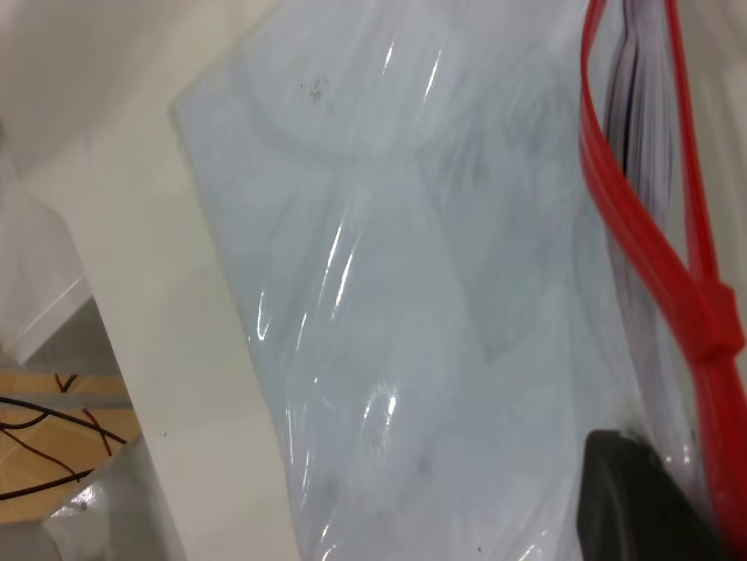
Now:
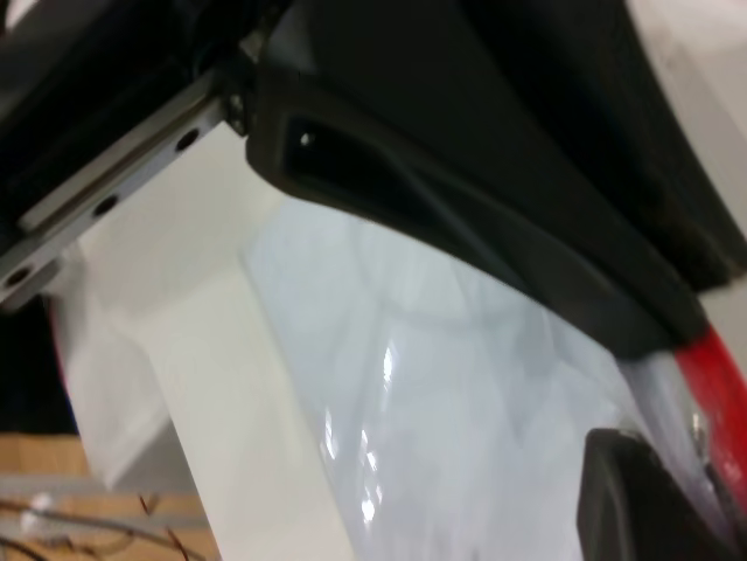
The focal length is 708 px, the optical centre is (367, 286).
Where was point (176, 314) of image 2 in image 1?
[98, 185]
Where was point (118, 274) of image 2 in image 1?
[32, 133]
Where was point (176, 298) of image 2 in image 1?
[99, 166]
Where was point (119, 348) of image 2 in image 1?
[36, 221]
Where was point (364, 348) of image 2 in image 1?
[310, 237]
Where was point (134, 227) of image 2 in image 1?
[52, 81]
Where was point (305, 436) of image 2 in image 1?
[238, 326]
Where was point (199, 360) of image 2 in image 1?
[123, 237]
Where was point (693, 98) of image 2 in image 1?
out of view
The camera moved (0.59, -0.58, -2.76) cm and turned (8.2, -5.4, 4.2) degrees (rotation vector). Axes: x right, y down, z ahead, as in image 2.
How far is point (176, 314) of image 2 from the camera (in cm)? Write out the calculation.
Same point in image 1: (98, 185)
Lens distortion: small
Corrected for the turn = (98, 185) rotated by (-8.2, 5.4, -4.2) degrees = (171, 305)
Disparity in y = 305 - 314 = -9 px, too small to triangulate
Estimated depth ≈ 43.1 cm
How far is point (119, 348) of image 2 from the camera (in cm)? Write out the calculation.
Same point in image 1: (36, 221)
Lens distortion: small
Corrected for the turn = (36, 221) rotated by (-8.2, 5.4, -4.2) degrees = (114, 344)
Disparity in x = 114 - 119 = -5 px, too small to triangulate
Estimated depth ≈ 99.3 cm
